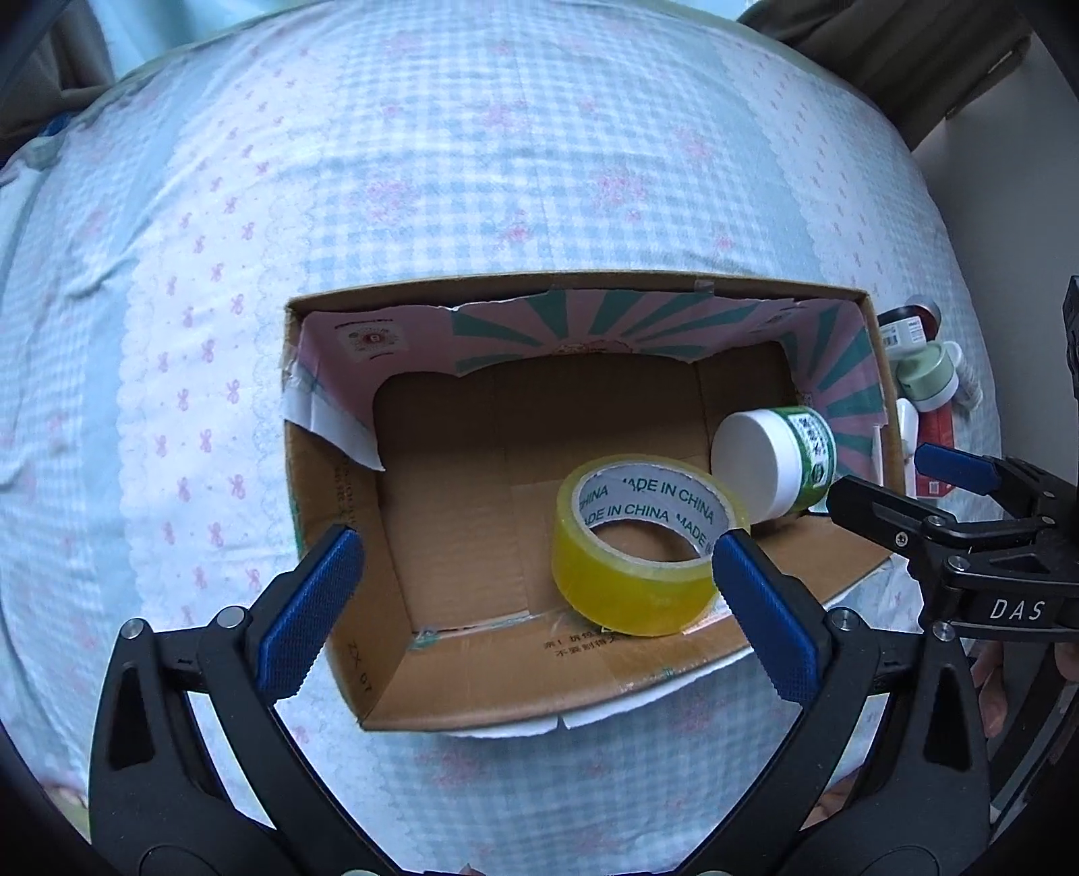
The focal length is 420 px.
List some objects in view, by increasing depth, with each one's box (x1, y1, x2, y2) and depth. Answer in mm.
- yellow tape roll: [552, 456, 748, 636]; 156 mm
- white and green jar: [711, 406, 836, 524]; 191 mm
- cardboard box: [286, 272, 888, 730]; 211 mm

